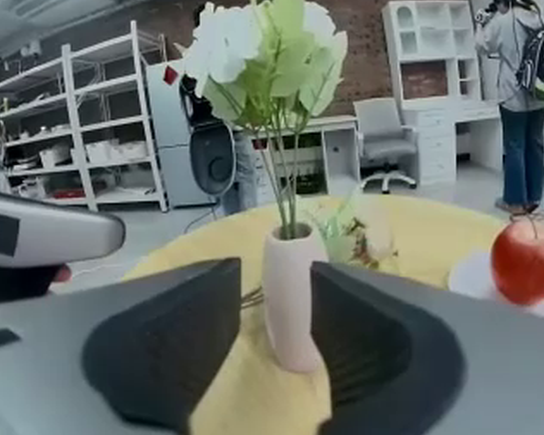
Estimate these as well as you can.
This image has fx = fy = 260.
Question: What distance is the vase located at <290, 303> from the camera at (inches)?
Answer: 7.6 inches

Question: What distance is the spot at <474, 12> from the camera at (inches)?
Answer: 74.7 inches

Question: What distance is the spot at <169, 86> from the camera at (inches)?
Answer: 84.6 inches

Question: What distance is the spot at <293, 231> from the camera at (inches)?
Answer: 8.1 inches

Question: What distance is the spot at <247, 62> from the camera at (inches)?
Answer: 5.2 inches

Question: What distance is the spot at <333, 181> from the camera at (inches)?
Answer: 101.3 inches

